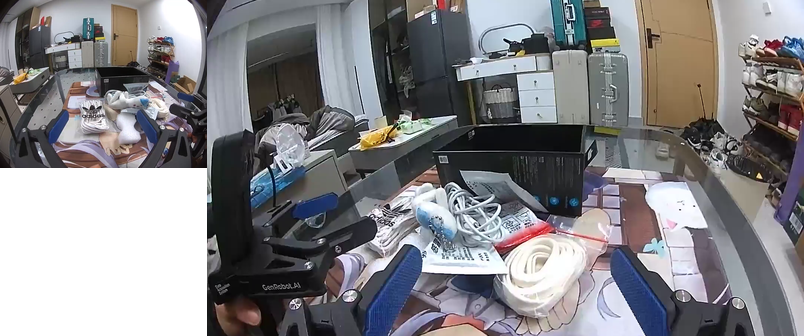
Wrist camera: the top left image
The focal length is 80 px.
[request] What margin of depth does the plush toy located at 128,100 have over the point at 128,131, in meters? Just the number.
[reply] 0.04
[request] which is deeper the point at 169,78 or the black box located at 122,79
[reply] point at 169,78
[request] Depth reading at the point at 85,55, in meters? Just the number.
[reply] 1.84
